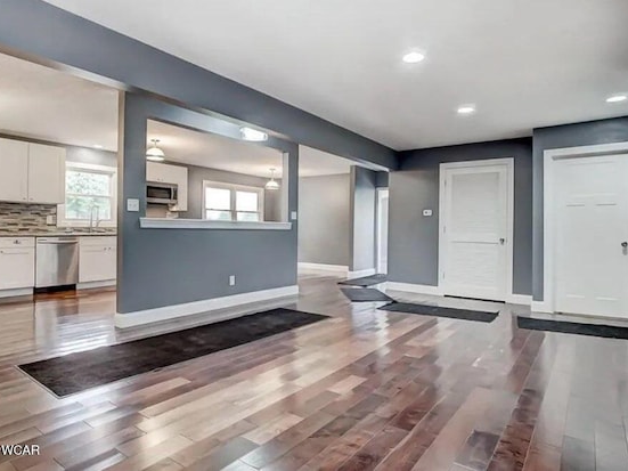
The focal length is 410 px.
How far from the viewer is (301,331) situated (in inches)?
161

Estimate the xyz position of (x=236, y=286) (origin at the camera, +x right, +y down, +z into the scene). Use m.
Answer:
(-1.03, 0.69, 5.45)

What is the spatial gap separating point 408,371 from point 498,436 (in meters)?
0.97

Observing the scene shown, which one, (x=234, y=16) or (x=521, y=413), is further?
(x=234, y=16)

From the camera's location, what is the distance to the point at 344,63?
341 cm

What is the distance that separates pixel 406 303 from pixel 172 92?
13.3 ft

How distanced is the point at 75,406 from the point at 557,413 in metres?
2.72

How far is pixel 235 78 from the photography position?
12.4 ft

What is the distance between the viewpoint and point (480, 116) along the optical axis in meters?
4.91

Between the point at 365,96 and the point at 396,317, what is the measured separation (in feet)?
8.33

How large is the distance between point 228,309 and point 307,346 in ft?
6.14

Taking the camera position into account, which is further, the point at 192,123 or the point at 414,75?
the point at 192,123

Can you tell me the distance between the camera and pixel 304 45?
309 centimetres

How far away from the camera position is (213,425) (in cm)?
210

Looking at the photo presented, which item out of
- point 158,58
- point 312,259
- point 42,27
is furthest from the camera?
point 312,259

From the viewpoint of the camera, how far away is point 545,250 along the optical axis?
525cm

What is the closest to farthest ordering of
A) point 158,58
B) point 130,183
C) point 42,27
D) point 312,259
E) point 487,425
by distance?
point 487,425, point 42,27, point 158,58, point 130,183, point 312,259

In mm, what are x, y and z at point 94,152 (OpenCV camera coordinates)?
(-3959, -1497, 7388)

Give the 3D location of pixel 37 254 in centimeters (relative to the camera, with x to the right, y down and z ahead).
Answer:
(-419, 29, 623)

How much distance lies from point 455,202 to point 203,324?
14.5ft

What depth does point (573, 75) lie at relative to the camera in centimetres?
359

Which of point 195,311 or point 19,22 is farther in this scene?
point 195,311

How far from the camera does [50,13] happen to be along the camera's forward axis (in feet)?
8.51
